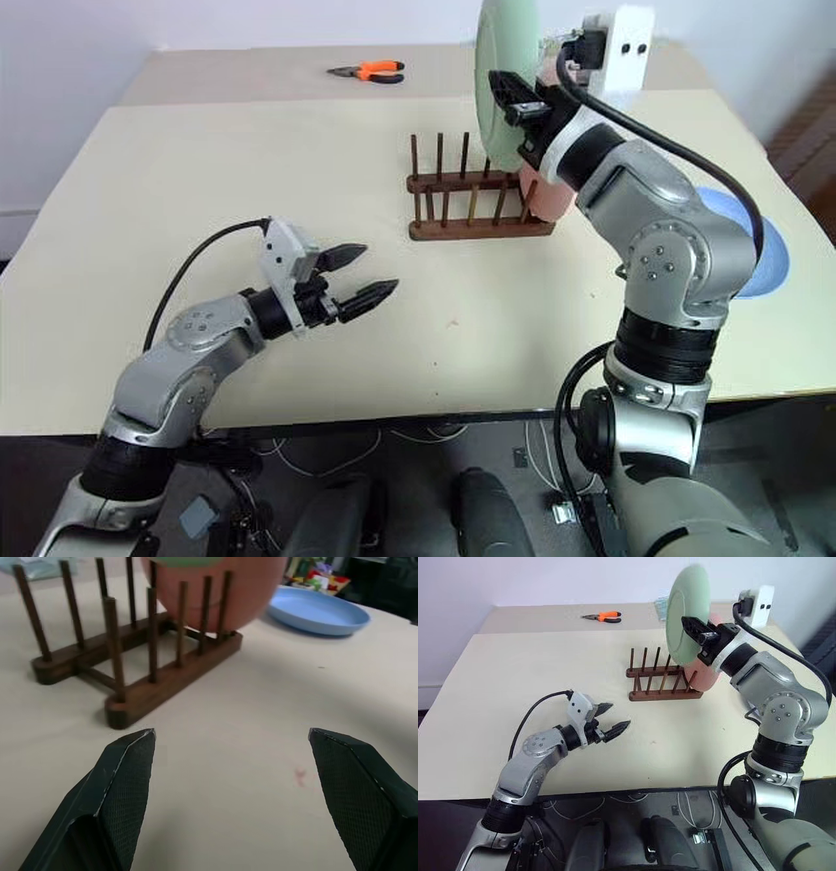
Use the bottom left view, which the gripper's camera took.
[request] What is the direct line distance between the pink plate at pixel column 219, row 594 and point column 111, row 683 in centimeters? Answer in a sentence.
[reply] Between the pink plate at pixel column 219, row 594 and point column 111, row 683, the distance is 14.9 centimetres.
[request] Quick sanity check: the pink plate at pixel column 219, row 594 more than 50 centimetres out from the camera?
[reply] no
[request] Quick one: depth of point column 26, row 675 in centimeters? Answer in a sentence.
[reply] From the viewpoint of this photo, point column 26, row 675 is 25.0 centimetres away.
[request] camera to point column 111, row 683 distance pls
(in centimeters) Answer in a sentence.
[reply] The camera sees point column 111, row 683 at a depth of 23.6 centimetres.
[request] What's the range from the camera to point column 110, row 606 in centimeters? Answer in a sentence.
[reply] From where the picture was taken, point column 110, row 606 is about 16.1 centimetres away.
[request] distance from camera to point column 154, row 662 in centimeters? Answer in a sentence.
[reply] Point column 154, row 662 lies at roughly 22.2 centimetres from the camera.
